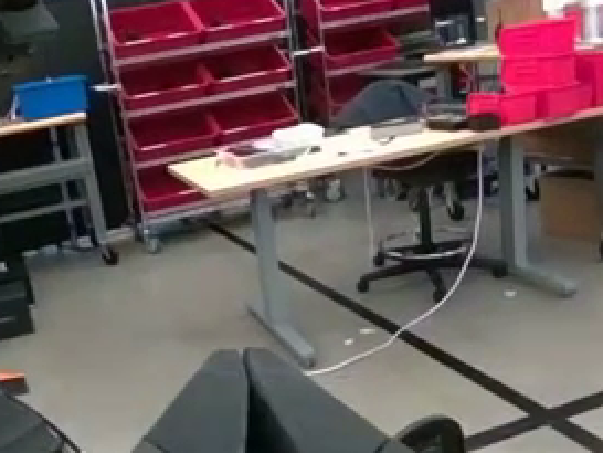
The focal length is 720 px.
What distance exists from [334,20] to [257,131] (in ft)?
2.937

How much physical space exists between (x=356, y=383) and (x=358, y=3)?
3.115 metres

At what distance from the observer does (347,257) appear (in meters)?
3.953

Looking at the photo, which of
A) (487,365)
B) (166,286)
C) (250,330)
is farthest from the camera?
(166,286)

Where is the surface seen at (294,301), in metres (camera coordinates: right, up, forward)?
(-0.047, -0.359, 3.453)

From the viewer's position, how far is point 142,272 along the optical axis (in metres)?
4.075

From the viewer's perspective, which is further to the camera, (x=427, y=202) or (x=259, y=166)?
(x=427, y=202)

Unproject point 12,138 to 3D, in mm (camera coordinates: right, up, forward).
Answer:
(-1721, 532, 4039)

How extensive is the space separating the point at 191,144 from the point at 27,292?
56.14 inches

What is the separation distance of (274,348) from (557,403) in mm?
1077

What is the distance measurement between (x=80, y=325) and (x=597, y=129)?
2.501 meters

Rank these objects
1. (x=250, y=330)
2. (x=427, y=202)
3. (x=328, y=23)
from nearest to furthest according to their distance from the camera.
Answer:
1. (x=250, y=330)
2. (x=427, y=202)
3. (x=328, y=23)

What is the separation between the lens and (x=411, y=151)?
9.131 ft

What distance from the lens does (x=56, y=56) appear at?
422.5cm

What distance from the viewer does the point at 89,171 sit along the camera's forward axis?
420.4 centimetres

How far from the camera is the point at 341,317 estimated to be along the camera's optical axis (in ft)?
10.592

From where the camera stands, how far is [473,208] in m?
3.669

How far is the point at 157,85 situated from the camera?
14.329 feet

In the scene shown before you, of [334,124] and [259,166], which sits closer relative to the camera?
[259,166]

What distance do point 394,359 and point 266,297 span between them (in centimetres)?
58.7

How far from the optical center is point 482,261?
11.463ft

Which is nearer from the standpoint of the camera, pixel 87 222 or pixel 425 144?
pixel 425 144

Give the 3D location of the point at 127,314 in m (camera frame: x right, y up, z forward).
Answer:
(-0.880, -0.443, 3.485)
